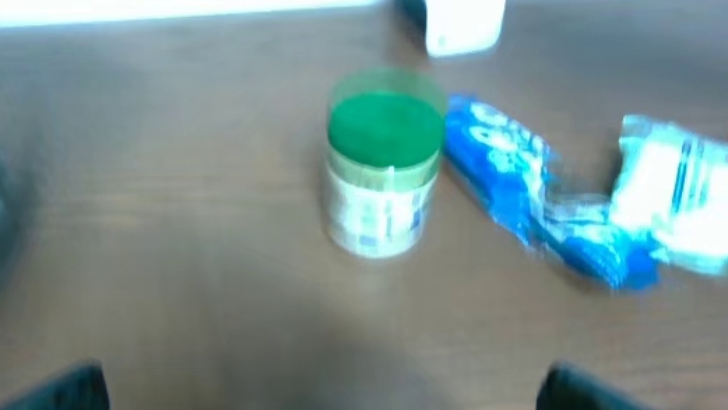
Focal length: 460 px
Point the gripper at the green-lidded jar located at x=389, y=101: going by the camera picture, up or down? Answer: up
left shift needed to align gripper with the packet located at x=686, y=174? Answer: No
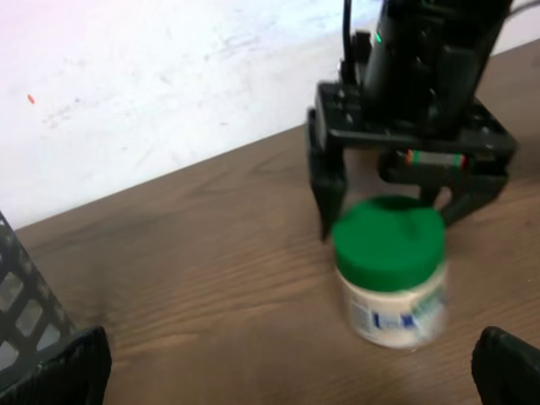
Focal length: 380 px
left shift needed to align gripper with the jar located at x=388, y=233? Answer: No
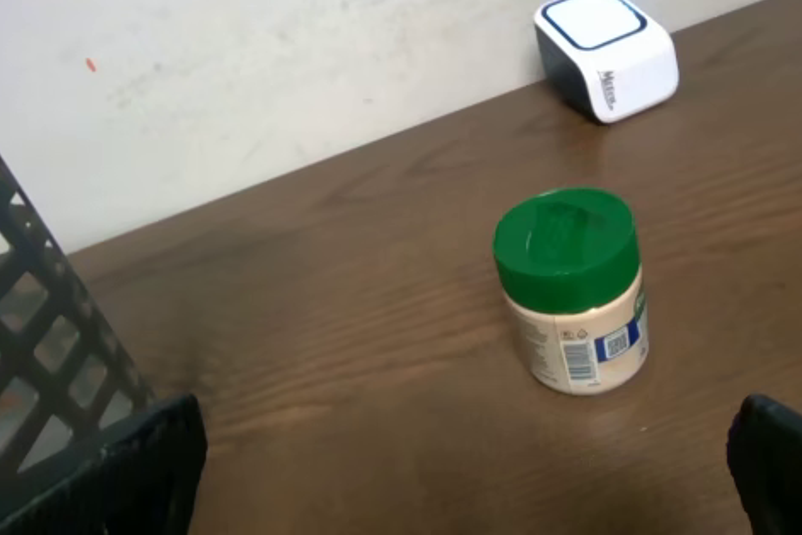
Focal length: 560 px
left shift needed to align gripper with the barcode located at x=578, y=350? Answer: No
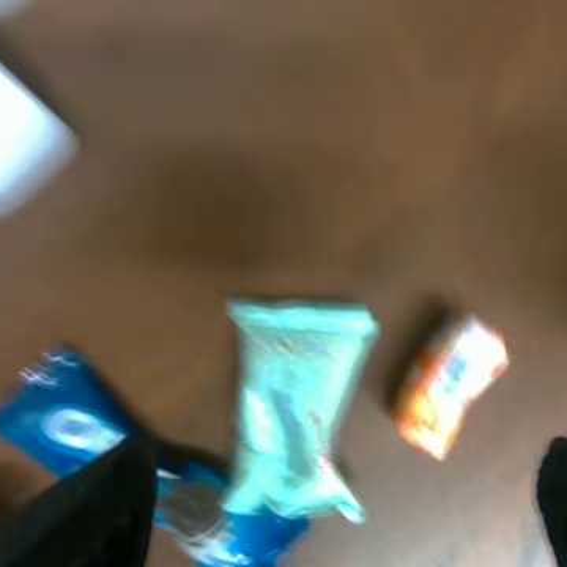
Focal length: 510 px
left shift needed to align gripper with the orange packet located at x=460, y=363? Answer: No
